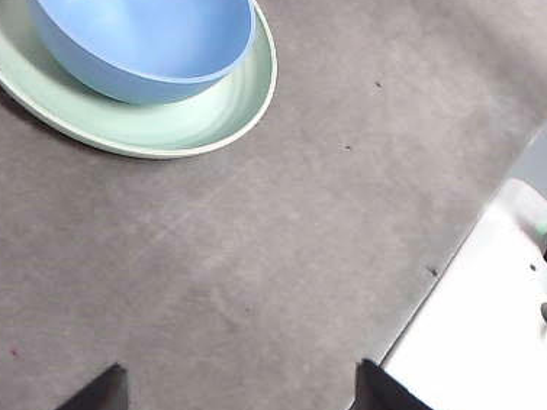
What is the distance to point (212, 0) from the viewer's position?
43.9cm

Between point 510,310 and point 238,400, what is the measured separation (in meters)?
0.231

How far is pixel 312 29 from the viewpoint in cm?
53.0

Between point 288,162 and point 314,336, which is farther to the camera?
point 288,162

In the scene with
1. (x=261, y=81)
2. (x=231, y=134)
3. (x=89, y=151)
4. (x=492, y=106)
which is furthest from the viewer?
(x=492, y=106)

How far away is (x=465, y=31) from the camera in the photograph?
0.639 m

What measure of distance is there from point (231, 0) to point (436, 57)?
234mm

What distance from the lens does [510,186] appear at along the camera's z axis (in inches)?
21.70

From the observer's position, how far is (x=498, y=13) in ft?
2.247

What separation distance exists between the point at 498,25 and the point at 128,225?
0.473m

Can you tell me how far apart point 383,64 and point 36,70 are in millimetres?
288

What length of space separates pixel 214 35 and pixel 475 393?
0.932 ft

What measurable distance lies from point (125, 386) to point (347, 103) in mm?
409

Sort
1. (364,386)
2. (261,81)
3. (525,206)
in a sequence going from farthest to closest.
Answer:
(525,206), (261,81), (364,386)

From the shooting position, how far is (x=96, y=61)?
34.6cm

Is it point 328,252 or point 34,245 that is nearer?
point 34,245

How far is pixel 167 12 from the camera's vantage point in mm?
443

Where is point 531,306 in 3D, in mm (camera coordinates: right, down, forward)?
(189, 75, 491)

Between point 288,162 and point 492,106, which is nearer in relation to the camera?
point 288,162

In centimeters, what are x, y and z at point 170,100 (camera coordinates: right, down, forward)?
(-6.0, -6.1, 38.6)

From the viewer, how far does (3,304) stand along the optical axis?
309 millimetres

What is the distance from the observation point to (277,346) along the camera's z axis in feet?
1.218

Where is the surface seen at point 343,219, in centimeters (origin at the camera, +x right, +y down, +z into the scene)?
(4.7, 1.0, 44.4)
